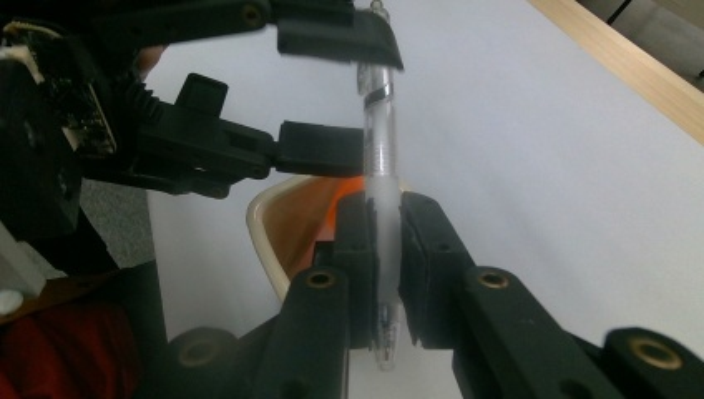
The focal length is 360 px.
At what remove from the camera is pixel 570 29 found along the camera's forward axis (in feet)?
1.570

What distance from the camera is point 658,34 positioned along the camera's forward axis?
165.4 centimetres

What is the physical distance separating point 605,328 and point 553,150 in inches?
6.46

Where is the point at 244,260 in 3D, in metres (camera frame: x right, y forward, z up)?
(-0.083, 0.281, -0.047)

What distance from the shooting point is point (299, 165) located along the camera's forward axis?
0.490ft

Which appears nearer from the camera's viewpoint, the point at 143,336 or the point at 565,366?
the point at 565,366

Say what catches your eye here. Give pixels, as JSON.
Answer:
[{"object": "beige cup", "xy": [274, 231]}, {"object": "clear pen", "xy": [377, 142]}]

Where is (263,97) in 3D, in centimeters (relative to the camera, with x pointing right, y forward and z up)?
(-9.2, 37.9, 10.8)

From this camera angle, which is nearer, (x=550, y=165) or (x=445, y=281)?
(x=445, y=281)

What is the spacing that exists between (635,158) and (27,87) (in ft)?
1.412

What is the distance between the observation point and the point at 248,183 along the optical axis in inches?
12.60

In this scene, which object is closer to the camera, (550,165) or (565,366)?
(565,366)

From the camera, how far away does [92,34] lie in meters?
0.107

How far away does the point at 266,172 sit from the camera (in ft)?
0.491

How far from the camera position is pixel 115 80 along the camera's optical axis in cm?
12.4

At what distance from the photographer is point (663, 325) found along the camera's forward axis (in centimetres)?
25.8

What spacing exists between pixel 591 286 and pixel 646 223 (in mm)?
85

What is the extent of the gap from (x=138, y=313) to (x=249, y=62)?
0.307 meters
